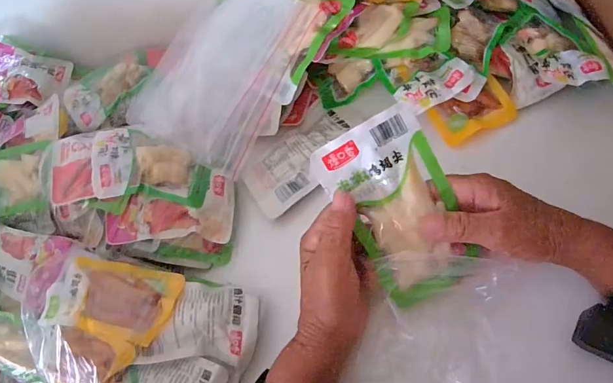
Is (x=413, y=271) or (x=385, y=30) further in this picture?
(x=385, y=30)

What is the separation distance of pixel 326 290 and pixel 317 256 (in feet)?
0.08

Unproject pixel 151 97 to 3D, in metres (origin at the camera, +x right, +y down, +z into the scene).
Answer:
(-0.173, -0.106, 0.417)

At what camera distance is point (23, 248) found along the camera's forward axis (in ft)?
1.14

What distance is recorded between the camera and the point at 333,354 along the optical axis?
271 millimetres

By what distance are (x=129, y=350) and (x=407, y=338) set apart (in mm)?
223

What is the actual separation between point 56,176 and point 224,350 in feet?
0.80

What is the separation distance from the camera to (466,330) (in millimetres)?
278

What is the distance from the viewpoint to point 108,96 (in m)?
0.45

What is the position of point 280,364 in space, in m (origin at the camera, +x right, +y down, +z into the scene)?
(-0.020, 0.126, 0.274)

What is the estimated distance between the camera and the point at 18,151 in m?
0.39

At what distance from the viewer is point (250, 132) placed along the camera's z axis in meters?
0.40

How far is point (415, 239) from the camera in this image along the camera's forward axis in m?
0.28

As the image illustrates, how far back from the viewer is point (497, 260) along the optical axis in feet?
0.84

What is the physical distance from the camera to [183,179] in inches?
15.45

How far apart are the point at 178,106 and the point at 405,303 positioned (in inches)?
11.70

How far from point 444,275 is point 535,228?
0.08 m

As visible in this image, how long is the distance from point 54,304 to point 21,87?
30.7 centimetres

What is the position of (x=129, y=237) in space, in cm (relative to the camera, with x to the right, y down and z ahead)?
(-17.7, 4.2, 37.1)
